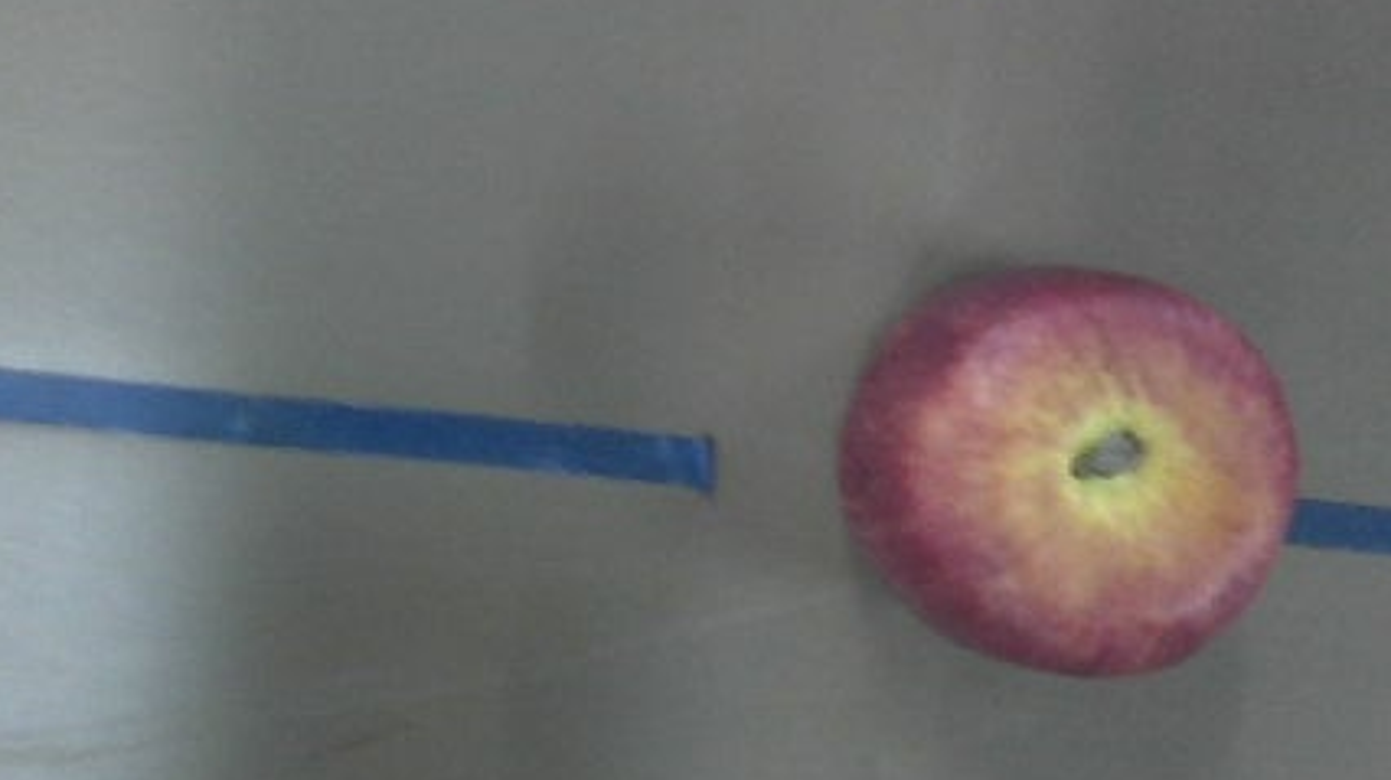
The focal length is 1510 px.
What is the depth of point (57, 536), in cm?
29.5
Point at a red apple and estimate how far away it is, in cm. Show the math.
Pixel: (1072, 461)
Endpoints: (851, 413), (1288, 523)
Apparent span = sqrt((1288 - 851)^2 + (523 - 413)^2) = 451 px
True span: about 7.5 cm
Depth = focal length * true span / apparent span = 1510 * 7.5 / 451 = 25.1 cm
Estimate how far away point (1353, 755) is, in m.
0.32
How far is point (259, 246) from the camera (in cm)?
29.1
